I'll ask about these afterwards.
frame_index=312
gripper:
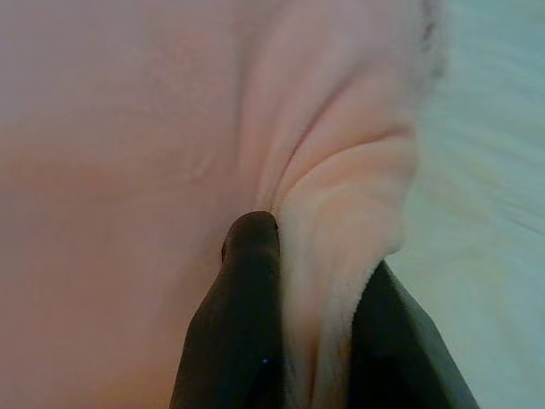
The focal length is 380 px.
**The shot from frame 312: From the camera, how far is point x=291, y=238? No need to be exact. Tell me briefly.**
Looks like 7 cm.

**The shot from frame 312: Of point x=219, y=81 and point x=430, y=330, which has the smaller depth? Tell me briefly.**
Point x=430, y=330 is closer.

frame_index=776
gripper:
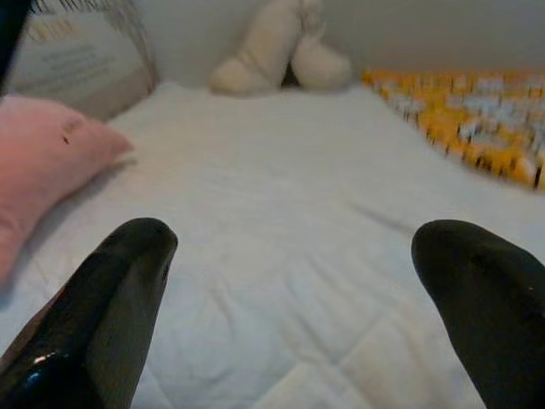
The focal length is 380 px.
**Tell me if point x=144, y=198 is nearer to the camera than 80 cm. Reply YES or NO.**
YES

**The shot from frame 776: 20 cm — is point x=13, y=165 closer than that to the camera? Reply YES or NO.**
NO

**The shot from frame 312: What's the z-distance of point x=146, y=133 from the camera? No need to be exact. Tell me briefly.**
9 cm from the camera.

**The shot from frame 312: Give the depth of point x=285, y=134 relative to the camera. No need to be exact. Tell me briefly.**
Looks like 10 cm.

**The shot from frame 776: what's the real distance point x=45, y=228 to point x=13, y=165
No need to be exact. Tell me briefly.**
Close to 10 cm.

